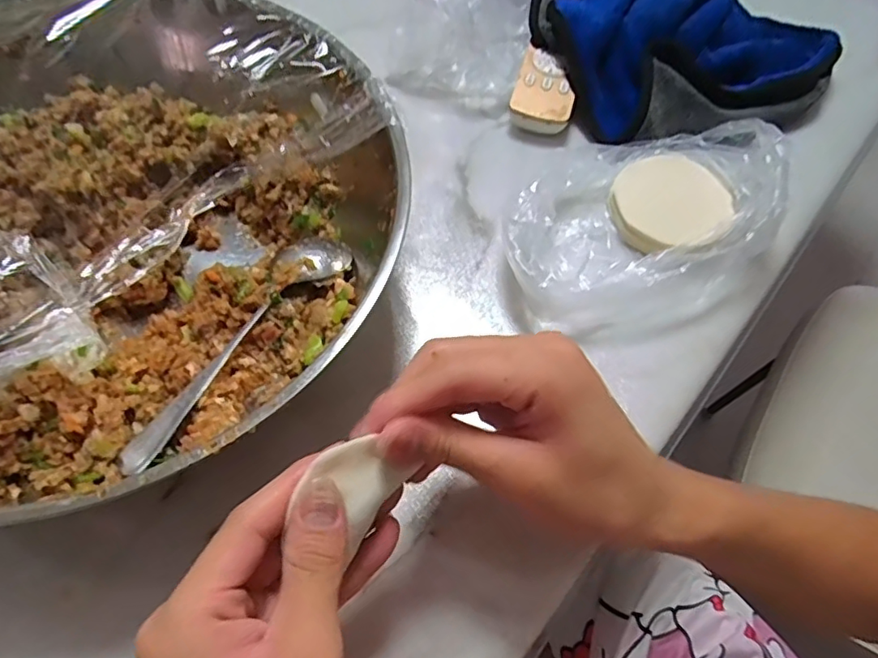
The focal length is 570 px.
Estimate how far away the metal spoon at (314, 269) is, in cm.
32.1
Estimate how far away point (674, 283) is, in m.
0.34
